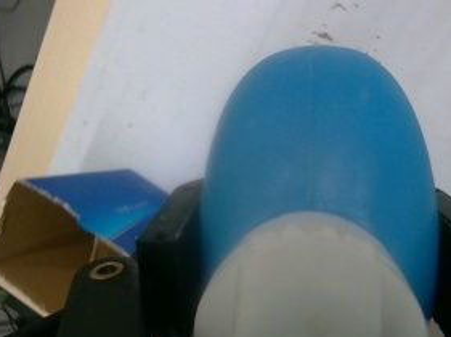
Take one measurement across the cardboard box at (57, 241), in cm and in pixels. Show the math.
Real size ≈ 14.9 cm
Edges: (21, 299), (102, 172)
Size in the image = √((102 - 21)² + (299 - 172)²) = 151 px
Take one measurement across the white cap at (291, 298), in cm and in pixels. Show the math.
Real size ≈ 3.7 cm
Edges: (203, 298), (414, 298)
Size in the image = 414 - 203 = 211 px
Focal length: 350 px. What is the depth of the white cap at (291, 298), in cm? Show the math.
Distance from the camera = focal length · real size / size in the image = 350 · 3.7 / 211 = 6.1 cm
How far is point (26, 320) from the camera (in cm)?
136.6
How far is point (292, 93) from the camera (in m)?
0.085
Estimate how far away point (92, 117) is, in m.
0.465
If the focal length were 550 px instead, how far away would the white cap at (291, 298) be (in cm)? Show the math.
Distance from the camera = focal length · real size / size in the image = 550 · 3.7 / 211 = 9.6 cm
